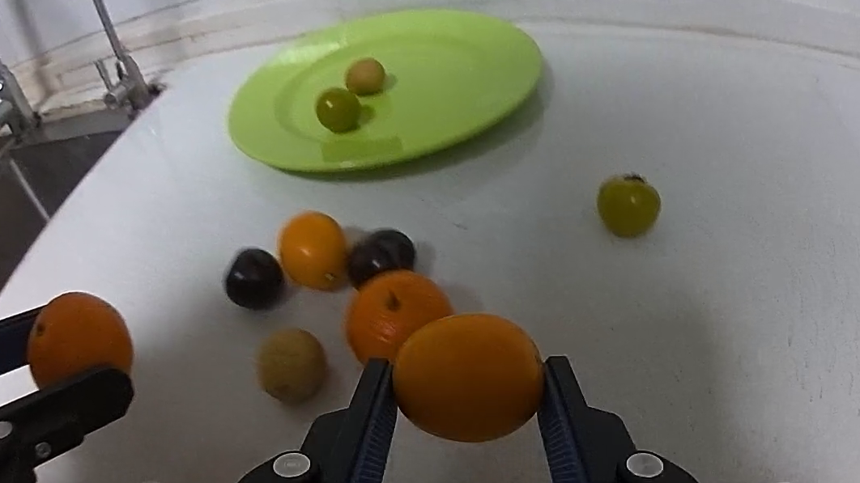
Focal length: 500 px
If a spotlight crossed the photo starting at the left edge, would it light the tan round fruit near (290, 358) after or before lighting the centre?
Answer:
Before.
For the smaller orange near (312, 244) to have a larger x coordinate than the big orange near (470, 375), which way must the x-axis increase across the image: left or right?
Answer:
Left.
Suppose a straight sweep across the picture passes the smaller orange near (312, 244) and then the big orange near (470, 375). Does it end on the right or left side?
Answer:
Right.
Rebuilding this photo as paper cutout layers, should the smaller orange near (312, 244) be placed behind the big orange near (470, 375)?
Answer:
Yes.
